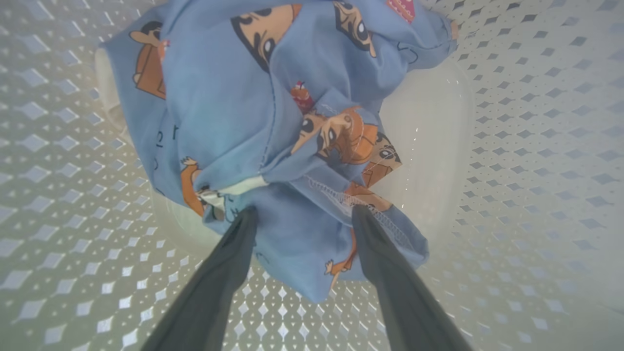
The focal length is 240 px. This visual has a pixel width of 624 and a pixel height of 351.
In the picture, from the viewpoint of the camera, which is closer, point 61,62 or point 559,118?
point 61,62

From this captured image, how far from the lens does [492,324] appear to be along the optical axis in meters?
0.140

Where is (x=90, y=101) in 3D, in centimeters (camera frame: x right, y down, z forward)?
(-10.5, -3.2, 11.2)

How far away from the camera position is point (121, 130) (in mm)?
131

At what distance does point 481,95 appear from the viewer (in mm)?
170

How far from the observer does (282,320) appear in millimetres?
146

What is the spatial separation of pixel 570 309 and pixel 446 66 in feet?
0.540

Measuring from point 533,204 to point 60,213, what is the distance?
25.2 cm

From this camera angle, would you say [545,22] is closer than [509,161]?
Yes

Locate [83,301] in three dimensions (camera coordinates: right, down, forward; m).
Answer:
(-0.105, 0.061, 0.106)

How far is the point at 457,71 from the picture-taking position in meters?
0.174

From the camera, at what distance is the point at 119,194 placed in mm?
132

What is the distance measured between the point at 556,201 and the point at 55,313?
0.829 ft

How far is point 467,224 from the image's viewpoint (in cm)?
18.6

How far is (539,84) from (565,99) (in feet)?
0.052

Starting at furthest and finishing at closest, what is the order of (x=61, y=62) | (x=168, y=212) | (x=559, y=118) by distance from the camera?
(x=168, y=212), (x=559, y=118), (x=61, y=62)

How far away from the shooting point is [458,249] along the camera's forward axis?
18.5 centimetres

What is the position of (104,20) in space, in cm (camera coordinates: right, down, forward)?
(-9.3, -6.7, 10.4)

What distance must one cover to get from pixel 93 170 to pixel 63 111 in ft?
0.103

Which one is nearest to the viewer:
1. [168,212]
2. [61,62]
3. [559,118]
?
[61,62]

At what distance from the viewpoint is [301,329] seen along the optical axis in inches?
5.70

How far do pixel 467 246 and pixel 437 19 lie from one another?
0.159 metres
